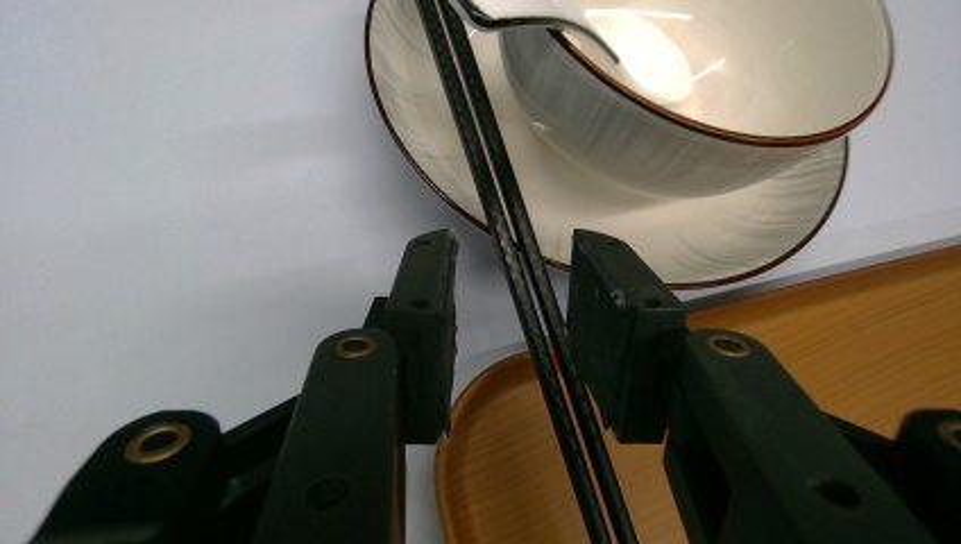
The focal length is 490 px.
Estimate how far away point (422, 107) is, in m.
0.177
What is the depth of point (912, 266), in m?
0.189
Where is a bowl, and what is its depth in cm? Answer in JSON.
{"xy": [746, 80], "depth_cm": 16.9}
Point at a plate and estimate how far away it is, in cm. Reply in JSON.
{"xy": [708, 241], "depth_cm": 17.4}
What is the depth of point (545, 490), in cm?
14.2
